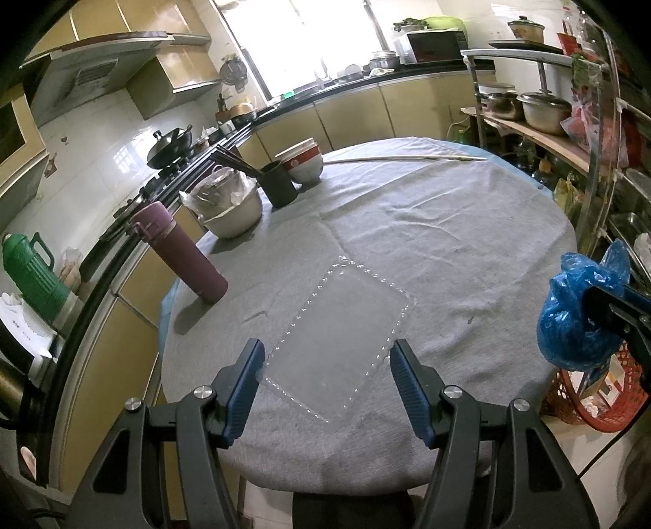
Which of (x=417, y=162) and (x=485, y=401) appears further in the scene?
(x=417, y=162)

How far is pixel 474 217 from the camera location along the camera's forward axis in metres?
0.343

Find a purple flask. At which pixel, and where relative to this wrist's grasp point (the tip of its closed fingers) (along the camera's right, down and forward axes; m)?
(183, 252), offset (-0.239, -0.080, 0.244)

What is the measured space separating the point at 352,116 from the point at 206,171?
97.0cm

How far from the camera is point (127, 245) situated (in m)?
0.516

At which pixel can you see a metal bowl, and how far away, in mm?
(232, 208), 517 mm

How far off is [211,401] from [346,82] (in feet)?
5.843

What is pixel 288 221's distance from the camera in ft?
1.771

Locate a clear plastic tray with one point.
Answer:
[346, 318]

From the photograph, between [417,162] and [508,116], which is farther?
[508,116]

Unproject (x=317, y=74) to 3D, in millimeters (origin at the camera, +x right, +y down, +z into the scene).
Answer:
(-57, -1554, 1423)

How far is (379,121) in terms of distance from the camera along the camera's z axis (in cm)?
132.1

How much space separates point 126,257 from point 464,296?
739 mm

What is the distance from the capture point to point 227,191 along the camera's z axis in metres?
0.514

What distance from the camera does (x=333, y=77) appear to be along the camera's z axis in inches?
50.35

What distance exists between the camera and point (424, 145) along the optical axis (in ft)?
1.898

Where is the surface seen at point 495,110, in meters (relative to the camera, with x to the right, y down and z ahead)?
(0.664, -0.661, 0.633)

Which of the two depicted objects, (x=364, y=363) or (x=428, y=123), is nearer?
(x=364, y=363)

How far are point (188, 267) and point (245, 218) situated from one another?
215 millimetres

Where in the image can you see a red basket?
(590,403)

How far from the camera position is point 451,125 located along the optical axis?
49.34 inches
